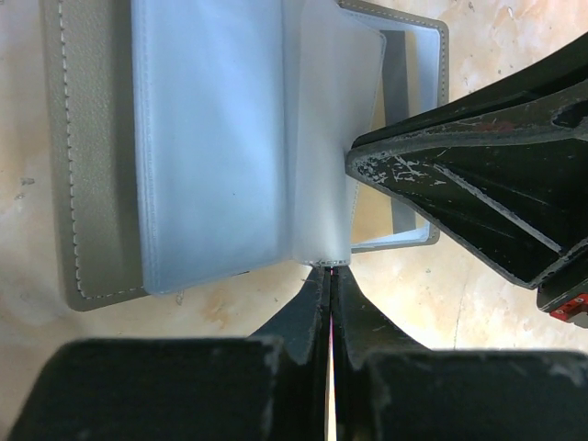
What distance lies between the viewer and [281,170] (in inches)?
5.75

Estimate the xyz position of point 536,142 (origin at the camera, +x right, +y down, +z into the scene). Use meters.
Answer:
(0.064, -0.021, 0.098)

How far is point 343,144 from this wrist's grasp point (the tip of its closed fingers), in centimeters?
4.9

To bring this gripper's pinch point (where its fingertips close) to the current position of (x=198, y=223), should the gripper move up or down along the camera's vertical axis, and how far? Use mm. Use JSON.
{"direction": "up", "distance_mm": 18}

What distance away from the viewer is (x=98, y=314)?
0.444 feet

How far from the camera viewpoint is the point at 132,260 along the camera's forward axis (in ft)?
0.444

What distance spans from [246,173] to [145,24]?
0.052 meters

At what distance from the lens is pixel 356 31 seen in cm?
14.9

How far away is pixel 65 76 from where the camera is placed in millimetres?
121

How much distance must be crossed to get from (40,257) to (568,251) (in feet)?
0.521

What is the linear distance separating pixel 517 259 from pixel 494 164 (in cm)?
3.7

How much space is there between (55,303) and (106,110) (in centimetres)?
6.2

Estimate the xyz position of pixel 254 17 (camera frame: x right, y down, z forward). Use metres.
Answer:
(-0.013, -0.067, 0.132)

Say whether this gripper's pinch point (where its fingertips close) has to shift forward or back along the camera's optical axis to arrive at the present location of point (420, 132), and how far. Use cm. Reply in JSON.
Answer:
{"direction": "back", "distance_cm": 2.3}

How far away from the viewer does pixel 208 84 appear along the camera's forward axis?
0.127 metres

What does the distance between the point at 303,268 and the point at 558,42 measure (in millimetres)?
203

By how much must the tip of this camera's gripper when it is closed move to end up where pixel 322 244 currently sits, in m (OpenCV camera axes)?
(-0.003, -0.010, 0.007)

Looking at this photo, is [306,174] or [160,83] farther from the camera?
[306,174]

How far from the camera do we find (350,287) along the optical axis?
0.114m

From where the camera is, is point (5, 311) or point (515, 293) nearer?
point (5, 311)

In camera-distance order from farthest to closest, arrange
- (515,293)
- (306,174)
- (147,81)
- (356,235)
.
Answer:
(515,293) > (356,235) > (306,174) > (147,81)

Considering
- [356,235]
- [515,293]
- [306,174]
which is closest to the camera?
[306,174]

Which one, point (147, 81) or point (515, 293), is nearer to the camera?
point (147, 81)

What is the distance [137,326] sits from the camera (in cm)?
14.0

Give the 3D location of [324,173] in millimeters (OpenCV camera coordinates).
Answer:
(12, -18, 151)

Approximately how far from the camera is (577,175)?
0.352 ft

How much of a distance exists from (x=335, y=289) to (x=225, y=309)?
0.057 m
